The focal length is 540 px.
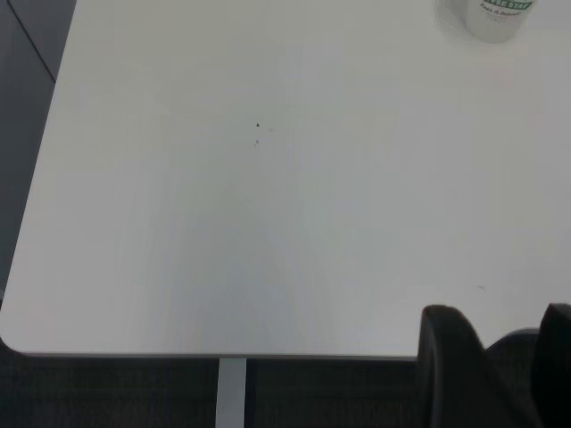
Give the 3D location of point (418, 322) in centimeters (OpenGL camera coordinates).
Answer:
(11.2, -9.0, -48.5)

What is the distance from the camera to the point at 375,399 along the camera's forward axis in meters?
1.232

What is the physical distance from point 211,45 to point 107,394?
91.5 centimetres

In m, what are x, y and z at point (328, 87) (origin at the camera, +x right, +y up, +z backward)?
(0.041, 0.146, -0.600)

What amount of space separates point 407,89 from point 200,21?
9.98 inches

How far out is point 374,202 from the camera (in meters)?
0.538

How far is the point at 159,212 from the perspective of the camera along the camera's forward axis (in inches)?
21.07

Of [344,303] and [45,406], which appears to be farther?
[45,406]

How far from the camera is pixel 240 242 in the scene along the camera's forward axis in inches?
20.50

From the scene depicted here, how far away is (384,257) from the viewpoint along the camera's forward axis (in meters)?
0.513

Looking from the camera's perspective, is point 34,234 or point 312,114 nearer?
point 34,234

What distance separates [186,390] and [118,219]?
0.812 m

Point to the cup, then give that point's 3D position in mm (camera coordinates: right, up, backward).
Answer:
[491,18], at (215, 218, -595)

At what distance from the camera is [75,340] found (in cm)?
48.2

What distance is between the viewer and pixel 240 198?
54.1 centimetres

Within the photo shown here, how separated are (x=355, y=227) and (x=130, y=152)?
9.60 inches

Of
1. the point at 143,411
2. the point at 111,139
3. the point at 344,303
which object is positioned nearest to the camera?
the point at 344,303

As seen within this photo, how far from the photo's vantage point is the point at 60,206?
0.539m
